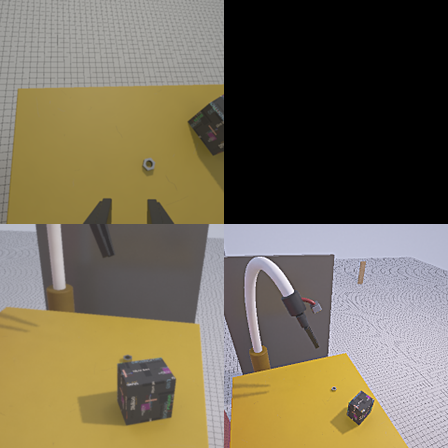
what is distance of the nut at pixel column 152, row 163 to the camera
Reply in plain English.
35.5 centimeters.
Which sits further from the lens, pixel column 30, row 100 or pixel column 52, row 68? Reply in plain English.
Pixel column 52, row 68 is more distant.
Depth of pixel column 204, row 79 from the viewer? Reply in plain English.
Pixel column 204, row 79 sits about 121.4 centimeters away.
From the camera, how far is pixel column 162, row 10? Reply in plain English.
About 141.5 centimeters.
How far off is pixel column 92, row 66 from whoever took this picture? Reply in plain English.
Its depth is about 116.0 centimeters.
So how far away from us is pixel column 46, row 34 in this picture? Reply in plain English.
Estimated at 121.2 centimeters.
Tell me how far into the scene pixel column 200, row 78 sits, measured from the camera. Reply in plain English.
That's 121.1 centimeters.
